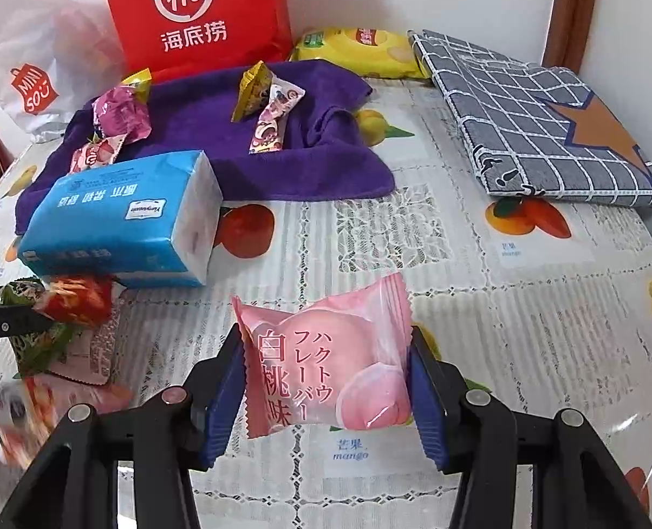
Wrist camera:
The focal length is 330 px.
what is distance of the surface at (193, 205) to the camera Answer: 20 cm.
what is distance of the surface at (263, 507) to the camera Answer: 13 cm.
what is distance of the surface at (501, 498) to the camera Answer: 4 cm.
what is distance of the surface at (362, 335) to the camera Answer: 10 cm.
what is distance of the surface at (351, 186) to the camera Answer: 25 cm.
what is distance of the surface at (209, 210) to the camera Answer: 23 cm.
